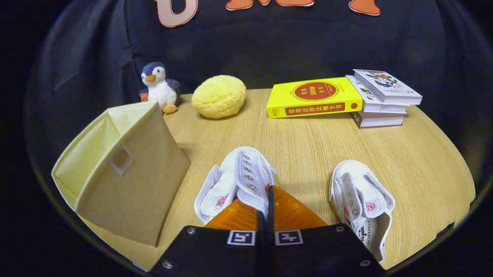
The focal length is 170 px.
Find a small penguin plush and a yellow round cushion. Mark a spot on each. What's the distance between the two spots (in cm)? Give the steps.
Small penguin plush: at (160, 87), depth ≈ 52.0 cm
Yellow round cushion: at (219, 96), depth ≈ 45.4 cm
Gap in the image plane ≈ 26.8 cm
Depth gap = 52.0 − 45.4 = 6.6 cm
Straight-line distance = √(gap in the image plane² + depth gap²) = √(26.8² + 6.6²) = 27.6 cm
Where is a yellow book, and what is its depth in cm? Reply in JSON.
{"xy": [313, 96], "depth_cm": 46.5}
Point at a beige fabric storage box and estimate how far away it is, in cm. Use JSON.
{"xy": [132, 184], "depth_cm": 16.1}
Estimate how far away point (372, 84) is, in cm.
43.2
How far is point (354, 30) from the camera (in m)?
0.538
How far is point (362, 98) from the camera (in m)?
0.411
